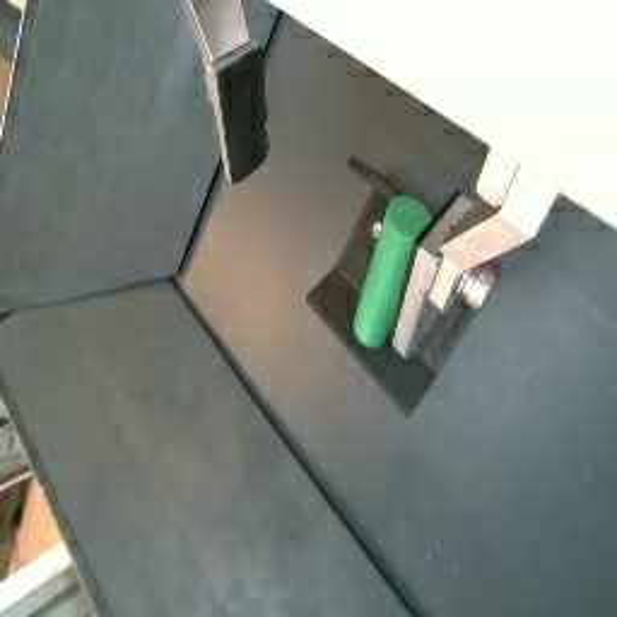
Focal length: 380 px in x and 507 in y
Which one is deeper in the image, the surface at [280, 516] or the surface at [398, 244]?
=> The surface at [280, 516].
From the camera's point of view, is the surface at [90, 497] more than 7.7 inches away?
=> Yep.
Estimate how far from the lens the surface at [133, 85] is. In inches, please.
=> 15.4 inches.
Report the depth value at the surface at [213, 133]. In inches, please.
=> 16.4 inches.
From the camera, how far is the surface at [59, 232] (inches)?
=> 17.3 inches.
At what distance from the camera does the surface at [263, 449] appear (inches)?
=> 15.7 inches.
